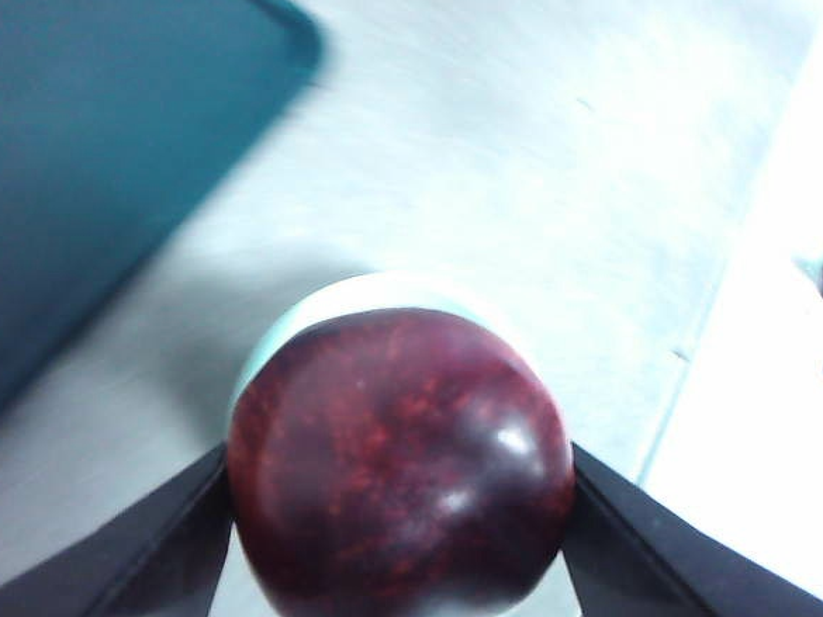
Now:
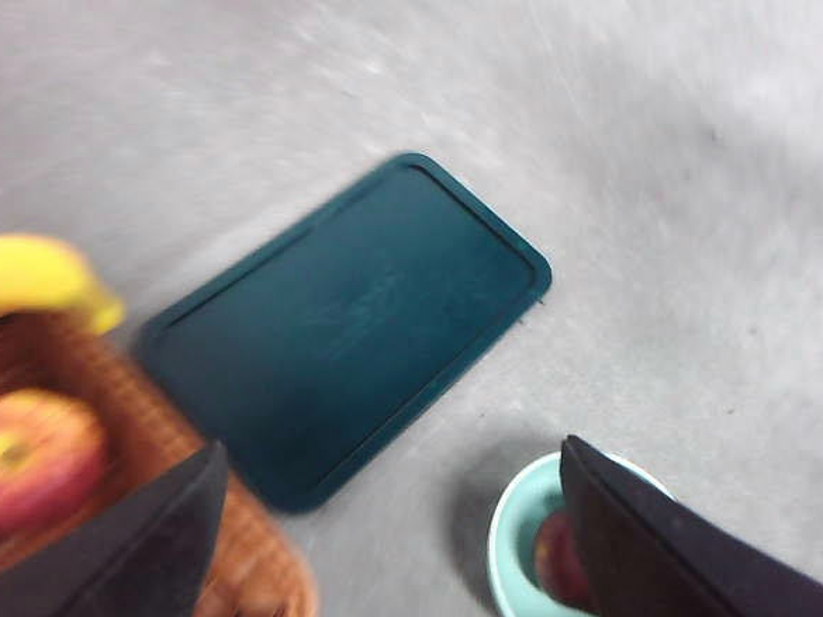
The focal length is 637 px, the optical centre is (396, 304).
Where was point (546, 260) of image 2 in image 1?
[314, 24]
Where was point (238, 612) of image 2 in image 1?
out of view
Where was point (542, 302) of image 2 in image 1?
[315, 85]
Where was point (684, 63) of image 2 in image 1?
out of view
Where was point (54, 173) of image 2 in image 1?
out of view
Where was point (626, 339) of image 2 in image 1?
[431, 126]
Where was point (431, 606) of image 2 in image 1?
hidden
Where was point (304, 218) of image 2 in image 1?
out of view
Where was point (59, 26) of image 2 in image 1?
out of view
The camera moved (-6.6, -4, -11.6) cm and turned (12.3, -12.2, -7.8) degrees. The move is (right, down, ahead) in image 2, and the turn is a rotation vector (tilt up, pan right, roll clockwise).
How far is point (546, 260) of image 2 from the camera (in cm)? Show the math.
Same point in image 1: (314, 24)
Lens distortion: small
Without the rotation = (314, 24) rotated by (-12.3, 12.2, 7.8) degrees = (479, 176)
Parallax in y = 176 − 260 = -84 px
Pixels from centre = 176 − 304 = -128 px
Depth = (focal length × move down − pixels from centre × move ahead) ÷ parallax = (637 × (-4) − (-128) × (-11.6)) ÷ (-84) = (-2548 − 1484.8) ÷ (-84) = -4032.8 ÷ (-84) = 48.0 cm
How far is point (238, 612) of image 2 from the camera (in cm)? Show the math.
Same point in image 1: out of view, so can't triangulate
Depth ≈ 34.1 cm
